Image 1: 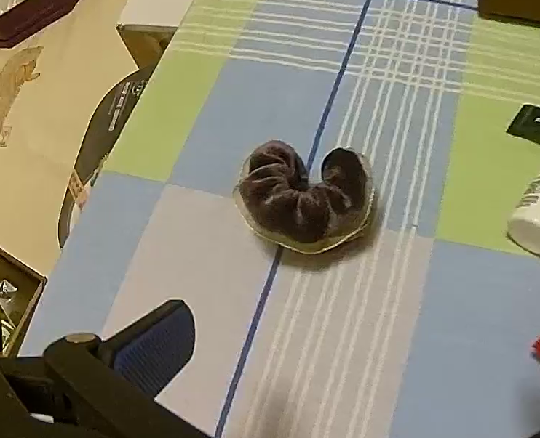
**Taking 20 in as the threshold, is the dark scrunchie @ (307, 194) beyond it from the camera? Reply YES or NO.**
NO.

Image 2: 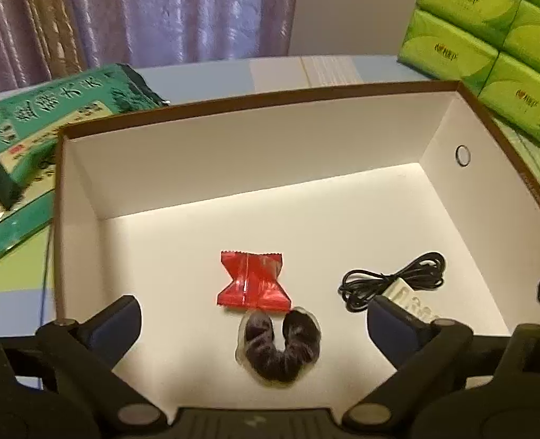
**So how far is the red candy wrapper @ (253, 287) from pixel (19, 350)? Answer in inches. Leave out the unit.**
8.1

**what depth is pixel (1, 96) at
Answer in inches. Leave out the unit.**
15.7

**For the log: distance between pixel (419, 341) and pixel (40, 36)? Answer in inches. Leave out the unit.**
55.0

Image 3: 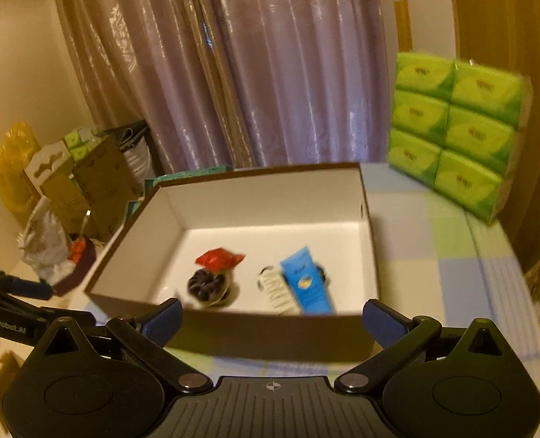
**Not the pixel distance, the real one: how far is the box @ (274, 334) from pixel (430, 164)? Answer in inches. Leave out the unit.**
16.6

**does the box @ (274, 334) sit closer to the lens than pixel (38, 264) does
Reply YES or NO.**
YES.

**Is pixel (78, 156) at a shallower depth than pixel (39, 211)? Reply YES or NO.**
NO.

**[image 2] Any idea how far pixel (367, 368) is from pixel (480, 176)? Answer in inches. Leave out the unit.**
7.8

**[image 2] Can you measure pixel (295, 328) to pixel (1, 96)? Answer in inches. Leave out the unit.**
17.5

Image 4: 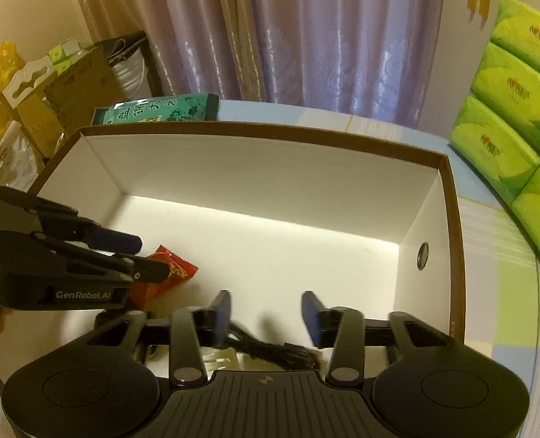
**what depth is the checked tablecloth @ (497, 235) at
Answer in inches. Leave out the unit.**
9.2

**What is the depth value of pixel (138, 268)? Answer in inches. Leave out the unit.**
6.6

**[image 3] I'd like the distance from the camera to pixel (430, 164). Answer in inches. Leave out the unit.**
17.7

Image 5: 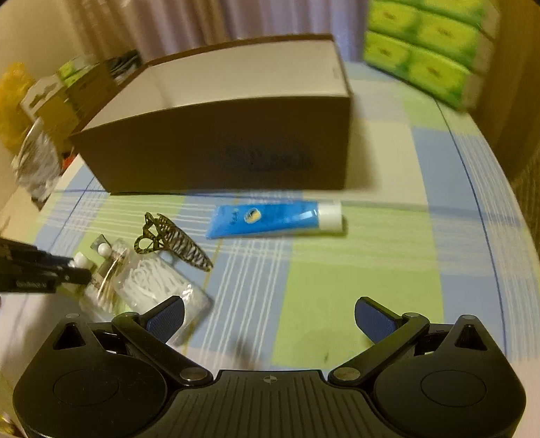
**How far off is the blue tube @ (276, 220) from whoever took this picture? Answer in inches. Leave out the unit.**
10.1

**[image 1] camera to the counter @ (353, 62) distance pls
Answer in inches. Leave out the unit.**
12.6

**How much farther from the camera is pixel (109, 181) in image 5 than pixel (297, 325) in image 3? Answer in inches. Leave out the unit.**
4.0

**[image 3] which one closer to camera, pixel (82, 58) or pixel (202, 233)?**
pixel (202, 233)

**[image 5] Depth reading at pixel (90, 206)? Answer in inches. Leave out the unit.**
13.6

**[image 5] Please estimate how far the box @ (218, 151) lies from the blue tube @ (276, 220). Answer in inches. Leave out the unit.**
3.6

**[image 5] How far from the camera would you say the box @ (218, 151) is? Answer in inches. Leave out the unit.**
10.3

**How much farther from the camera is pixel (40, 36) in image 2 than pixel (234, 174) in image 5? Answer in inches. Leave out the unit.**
30.1

